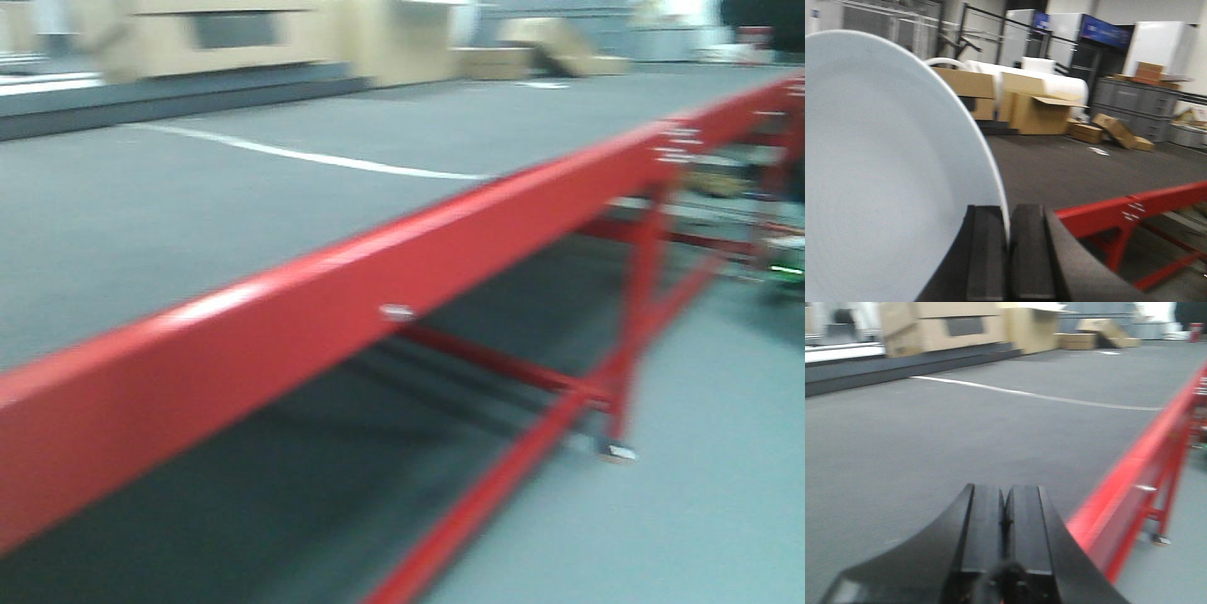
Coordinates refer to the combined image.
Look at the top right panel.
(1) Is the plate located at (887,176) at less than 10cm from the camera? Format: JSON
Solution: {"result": false}
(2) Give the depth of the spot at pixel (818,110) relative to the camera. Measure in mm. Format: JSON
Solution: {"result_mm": 172}
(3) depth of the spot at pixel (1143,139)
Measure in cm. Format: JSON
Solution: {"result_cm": 231.2}
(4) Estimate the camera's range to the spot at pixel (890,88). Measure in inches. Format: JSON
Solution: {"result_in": 6.1}
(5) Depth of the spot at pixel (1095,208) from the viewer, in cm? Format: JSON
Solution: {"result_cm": 92.1}
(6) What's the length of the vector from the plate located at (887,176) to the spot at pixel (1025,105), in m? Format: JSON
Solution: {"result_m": 1.930}
